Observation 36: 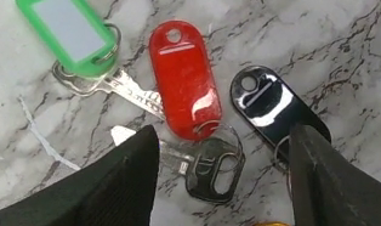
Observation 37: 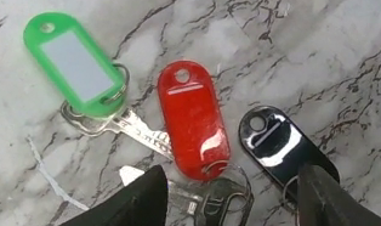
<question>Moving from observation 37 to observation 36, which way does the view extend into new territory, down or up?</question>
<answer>down</answer>
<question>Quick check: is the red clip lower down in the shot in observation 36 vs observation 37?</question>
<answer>no</answer>
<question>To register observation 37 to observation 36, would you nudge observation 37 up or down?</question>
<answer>up</answer>
